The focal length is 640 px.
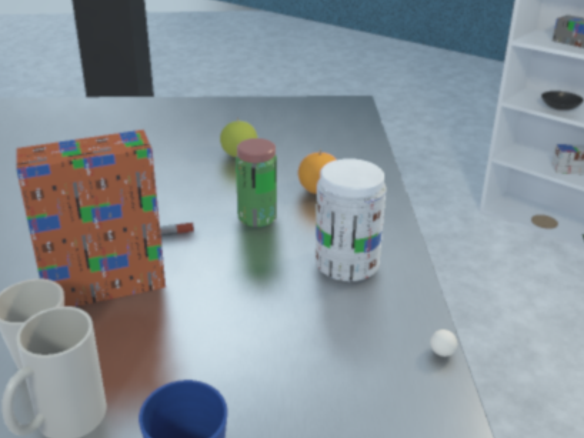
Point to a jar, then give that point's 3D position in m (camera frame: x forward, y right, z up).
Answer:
[349, 219], at (0.812, 0.070, 0.001)

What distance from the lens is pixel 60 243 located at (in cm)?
76.0

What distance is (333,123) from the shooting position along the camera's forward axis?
51.60 inches

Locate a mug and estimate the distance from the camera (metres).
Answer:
(57,377), 0.599 metres

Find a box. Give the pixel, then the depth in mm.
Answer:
(93, 216), 757 mm

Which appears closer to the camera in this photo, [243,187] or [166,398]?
[166,398]

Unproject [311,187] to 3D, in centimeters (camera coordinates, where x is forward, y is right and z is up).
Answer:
(103.7, 3.2, 5.1)

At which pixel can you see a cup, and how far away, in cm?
(184,427), 59.8 cm

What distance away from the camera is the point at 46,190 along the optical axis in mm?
718

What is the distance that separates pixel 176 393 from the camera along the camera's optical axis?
57.9 centimetres

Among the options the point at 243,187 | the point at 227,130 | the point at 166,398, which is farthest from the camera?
the point at 227,130

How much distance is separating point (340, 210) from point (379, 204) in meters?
0.050

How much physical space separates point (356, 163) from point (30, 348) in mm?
453

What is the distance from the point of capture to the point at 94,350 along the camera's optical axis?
2.067 ft

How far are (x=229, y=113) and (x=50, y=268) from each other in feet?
2.189

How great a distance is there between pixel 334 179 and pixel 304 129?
1.618ft

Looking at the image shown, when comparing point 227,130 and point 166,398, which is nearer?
point 166,398

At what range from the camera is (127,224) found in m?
0.781

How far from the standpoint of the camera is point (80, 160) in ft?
2.347

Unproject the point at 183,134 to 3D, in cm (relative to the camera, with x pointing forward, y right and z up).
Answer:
(125.9, -21.6, 16.8)

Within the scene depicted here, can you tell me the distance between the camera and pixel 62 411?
0.622m
